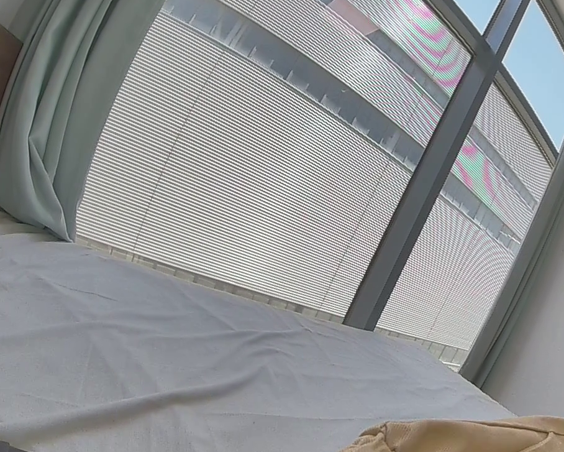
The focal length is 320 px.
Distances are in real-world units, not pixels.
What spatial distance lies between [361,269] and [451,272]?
0.560 meters

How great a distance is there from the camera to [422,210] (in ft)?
4.740

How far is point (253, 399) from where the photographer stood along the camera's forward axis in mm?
561

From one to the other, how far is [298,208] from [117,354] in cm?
93.1

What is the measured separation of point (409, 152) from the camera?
1506mm

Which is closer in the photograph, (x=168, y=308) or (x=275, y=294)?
(x=168, y=308)

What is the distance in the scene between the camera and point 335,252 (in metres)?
1.457

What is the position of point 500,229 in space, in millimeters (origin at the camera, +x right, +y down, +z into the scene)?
(1331, -25, 1703)

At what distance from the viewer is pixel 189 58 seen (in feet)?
3.571

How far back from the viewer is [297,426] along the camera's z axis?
0.516 metres

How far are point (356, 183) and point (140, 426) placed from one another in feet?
4.104

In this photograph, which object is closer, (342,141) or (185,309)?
(185,309)

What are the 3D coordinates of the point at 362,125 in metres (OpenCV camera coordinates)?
(0.331, -0.445, 1.383)

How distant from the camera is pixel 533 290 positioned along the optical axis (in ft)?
5.384

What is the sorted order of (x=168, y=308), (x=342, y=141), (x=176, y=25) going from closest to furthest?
(x=168, y=308) < (x=176, y=25) < (x=342, y=141)

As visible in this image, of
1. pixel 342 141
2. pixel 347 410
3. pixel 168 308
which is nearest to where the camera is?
pixel 347 410

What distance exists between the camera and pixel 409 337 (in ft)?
5.206

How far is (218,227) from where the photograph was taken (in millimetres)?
1243

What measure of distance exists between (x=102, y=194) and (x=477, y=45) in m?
1.850

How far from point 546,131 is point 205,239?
225.1 cm

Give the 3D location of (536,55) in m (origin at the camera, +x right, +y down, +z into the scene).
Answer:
(1.548, -1.240, 1.616)

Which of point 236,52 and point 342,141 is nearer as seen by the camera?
point 236,52

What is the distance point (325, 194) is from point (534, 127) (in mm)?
1540
